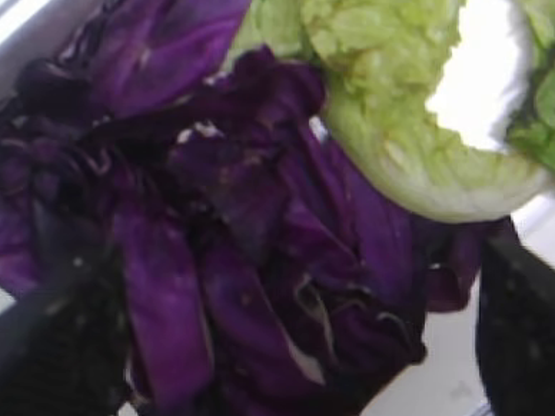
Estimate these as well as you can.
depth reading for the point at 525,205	7.7 inches
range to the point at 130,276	6.8 inches
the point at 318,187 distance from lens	7.2 inches
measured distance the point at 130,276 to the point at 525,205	4.3 inches
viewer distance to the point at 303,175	7.2 inches
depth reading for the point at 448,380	8.1 inches
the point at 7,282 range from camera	6.8 inches
